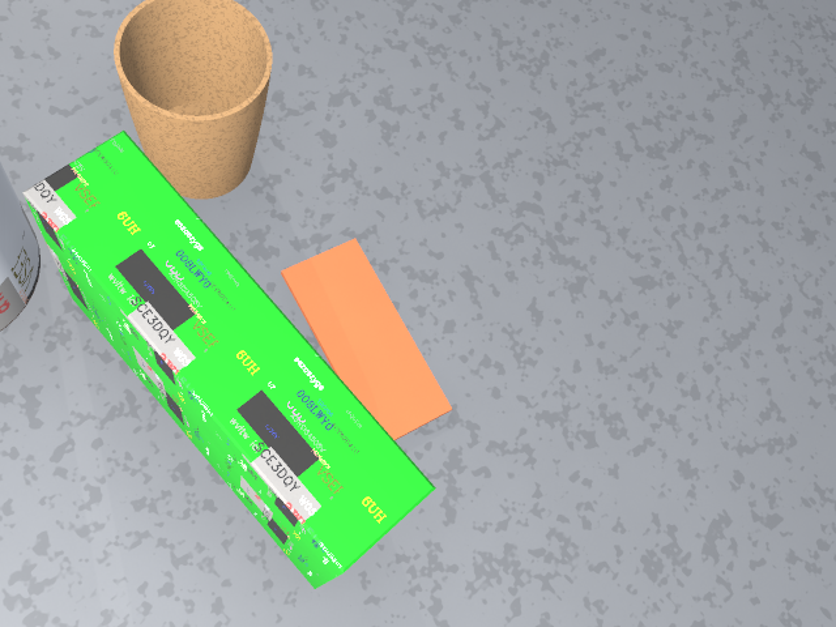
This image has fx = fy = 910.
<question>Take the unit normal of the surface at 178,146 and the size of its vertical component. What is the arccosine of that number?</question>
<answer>86 deg</answer>
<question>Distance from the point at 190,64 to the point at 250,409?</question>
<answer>163 millimeters</answer>
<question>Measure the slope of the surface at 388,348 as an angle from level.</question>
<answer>0 deg</answer>
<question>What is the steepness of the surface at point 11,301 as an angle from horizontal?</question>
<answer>90 deg</answer>
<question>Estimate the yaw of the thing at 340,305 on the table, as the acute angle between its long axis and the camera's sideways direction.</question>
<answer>60 deg</answer>
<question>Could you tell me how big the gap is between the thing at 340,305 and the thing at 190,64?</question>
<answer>40 millimeters</answer>
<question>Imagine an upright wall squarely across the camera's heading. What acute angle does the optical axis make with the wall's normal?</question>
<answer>68 deg</answer>
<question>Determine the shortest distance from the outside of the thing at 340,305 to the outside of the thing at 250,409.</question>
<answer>16 millimeters</answer>
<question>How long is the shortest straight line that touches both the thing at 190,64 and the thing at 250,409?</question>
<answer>20 millimeters</answer>
